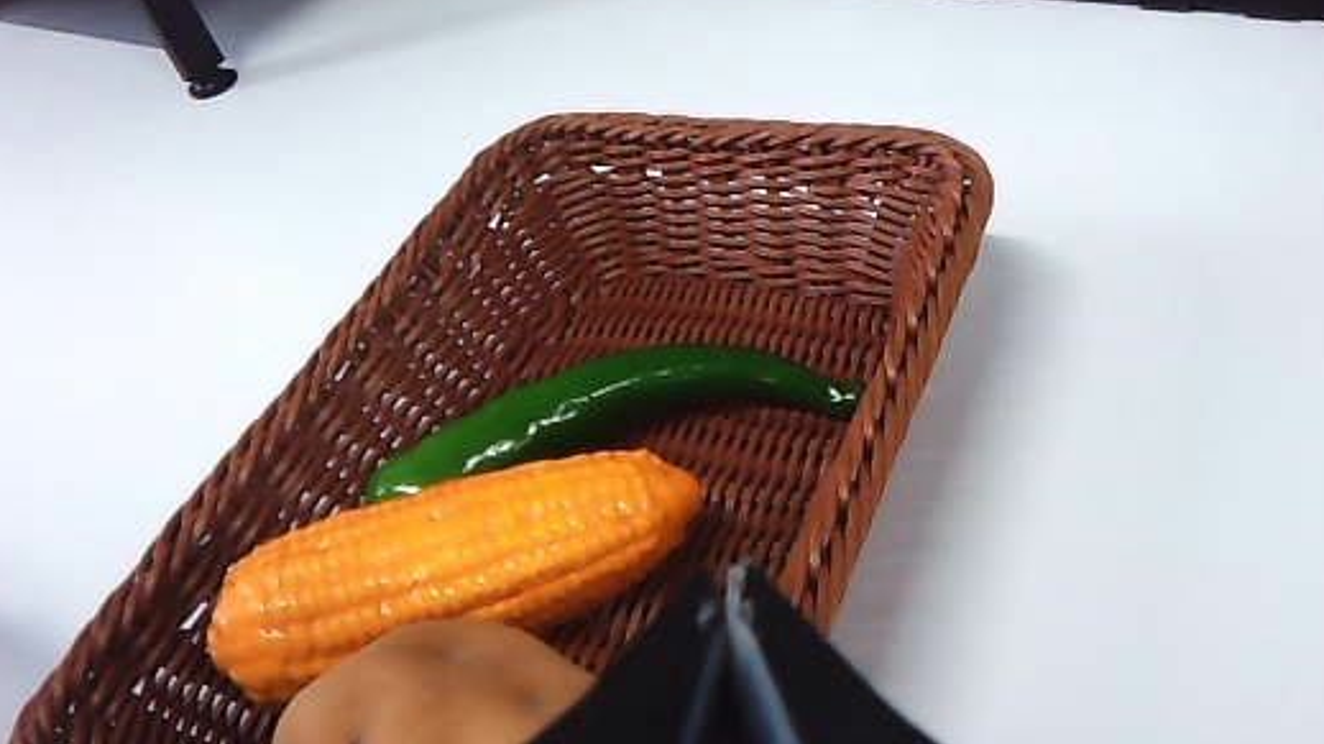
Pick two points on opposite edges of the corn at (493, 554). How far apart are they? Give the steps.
Real size ≈ 13.5 cm
Edge pixels: (207, 631), (699, 500)
Size in the image = √((699 − 207)² + (631 − 500)²) = 509 px
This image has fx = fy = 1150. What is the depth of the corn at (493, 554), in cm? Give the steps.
Distance = focal length × real size / size in the image = 1150 × 13.5 / 509 = 30.5 cm
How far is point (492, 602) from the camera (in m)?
0.310
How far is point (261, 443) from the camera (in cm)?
34.9
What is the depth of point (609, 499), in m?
0.320
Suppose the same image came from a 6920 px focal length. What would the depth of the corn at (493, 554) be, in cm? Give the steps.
Distance = focal length × real size / size in the image = 6920 × 13.5 / 509 = 183.5 cm
